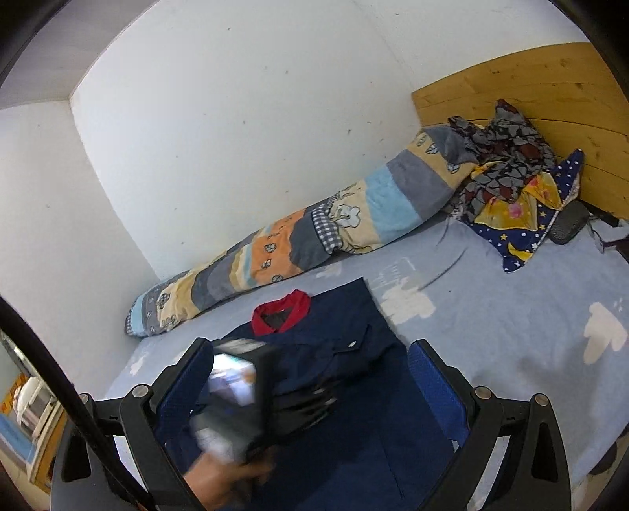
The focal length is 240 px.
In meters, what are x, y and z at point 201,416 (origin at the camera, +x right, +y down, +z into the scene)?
(-0.114, 0.153, 0.202)

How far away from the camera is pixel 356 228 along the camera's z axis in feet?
2.263

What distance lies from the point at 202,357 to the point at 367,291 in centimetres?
46.1

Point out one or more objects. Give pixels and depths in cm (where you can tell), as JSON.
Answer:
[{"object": "wooden headboard", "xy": [550, 90]}, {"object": "rolled striped quilt", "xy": [315, 236], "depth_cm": 71.4}, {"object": "black cable", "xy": [59, 374]}]

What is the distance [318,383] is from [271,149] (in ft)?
3.668

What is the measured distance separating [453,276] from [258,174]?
3.506ft

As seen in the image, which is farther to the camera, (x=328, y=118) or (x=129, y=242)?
(x=129, y=242)

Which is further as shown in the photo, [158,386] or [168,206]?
[168,206]

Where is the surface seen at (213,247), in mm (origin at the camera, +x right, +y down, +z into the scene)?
(-585, -145, 1378)

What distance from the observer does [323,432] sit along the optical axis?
290mm

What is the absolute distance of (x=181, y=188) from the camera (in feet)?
3.947

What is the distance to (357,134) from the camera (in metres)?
1.072

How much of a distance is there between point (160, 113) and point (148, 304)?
107.5 centimetres

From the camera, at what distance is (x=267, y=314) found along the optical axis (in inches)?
26.35

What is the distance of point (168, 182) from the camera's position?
3.862 ft

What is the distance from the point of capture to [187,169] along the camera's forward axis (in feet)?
3.773

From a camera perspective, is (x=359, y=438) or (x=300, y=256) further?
(x=300, y=256)

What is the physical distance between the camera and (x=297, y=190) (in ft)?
4.003
